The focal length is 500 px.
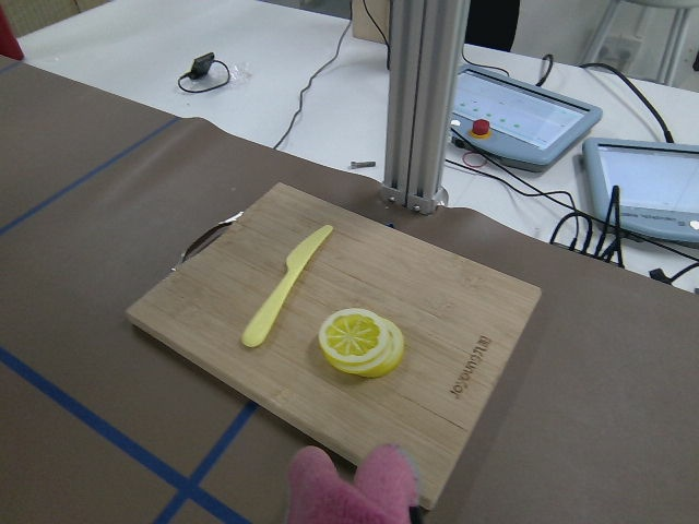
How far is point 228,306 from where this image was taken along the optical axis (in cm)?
48.5

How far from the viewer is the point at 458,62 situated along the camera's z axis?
0.476 meters

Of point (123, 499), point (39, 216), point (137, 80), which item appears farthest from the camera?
point (137, 80)

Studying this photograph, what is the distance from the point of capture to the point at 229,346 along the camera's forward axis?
45.3 centimetres

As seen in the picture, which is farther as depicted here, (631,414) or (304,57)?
(304,57)

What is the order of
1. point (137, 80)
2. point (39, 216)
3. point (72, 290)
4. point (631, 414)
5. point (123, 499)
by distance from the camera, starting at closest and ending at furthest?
point (123, 499) → point (631, 414) → point (72, 290) → point (39, 216) → point (137, 80)

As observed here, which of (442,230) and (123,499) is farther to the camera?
(442,230)

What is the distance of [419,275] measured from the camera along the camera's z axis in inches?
20.03

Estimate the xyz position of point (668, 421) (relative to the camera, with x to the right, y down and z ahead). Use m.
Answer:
(0.260, 0.132, 0.412)

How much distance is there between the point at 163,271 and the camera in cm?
54.1

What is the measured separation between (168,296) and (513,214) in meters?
0.504

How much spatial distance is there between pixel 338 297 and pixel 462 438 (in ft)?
0.569

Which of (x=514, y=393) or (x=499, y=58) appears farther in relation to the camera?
(x=499, y=58)

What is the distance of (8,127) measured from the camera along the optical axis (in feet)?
2.473

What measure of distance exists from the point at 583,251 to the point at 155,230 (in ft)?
1.723

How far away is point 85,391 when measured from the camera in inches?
17.37

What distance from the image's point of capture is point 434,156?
1.764 feet

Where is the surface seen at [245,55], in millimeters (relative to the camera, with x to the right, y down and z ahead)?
(-243, -473, 1163)

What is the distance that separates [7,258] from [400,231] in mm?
437

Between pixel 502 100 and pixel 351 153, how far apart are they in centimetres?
30.3

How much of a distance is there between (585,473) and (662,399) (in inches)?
4.13

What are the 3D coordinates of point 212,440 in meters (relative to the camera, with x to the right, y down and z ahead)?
(-0.112, 0.146, 0.408)

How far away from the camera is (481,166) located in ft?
2.747
